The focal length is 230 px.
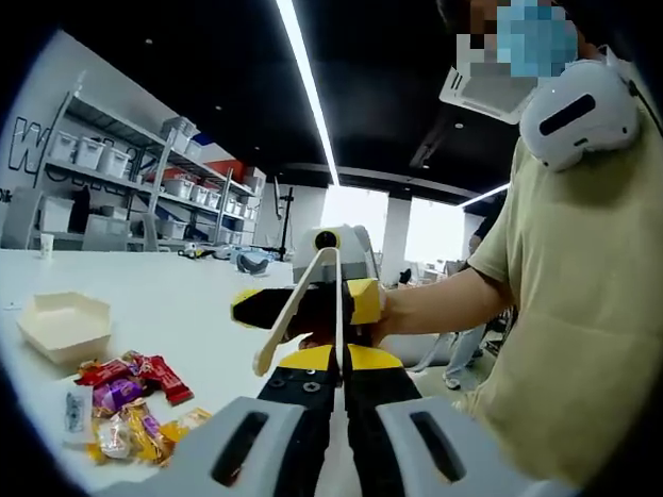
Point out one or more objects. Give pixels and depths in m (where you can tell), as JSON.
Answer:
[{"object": "cream container", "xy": [63, 324]}, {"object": "white tabletop", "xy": [193, 311], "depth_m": 0.428}]

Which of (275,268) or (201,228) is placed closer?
(275,268)

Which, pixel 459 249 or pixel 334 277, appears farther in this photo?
pixel 459 249

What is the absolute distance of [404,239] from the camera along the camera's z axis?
5.159 m

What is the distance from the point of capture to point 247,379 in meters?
0.250

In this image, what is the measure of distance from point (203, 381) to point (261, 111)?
3.741m

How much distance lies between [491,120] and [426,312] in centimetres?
320.9

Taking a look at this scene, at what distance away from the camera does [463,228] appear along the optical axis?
197.45 inches

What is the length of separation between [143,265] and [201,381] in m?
0.775

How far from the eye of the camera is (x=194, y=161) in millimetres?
2537

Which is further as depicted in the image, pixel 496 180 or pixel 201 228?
pixel 496 180

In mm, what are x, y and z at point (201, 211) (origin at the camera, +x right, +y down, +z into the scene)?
(-2144, -609, 3239)

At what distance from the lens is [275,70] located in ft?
6.721

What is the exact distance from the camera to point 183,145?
2245 millimetres

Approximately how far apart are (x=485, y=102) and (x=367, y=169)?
11.385ft

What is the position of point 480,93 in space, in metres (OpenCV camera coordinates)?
(1.241, -1.303, 1.229)

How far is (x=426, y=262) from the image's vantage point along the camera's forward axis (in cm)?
498.4

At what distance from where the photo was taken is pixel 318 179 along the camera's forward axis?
5386 millimetres
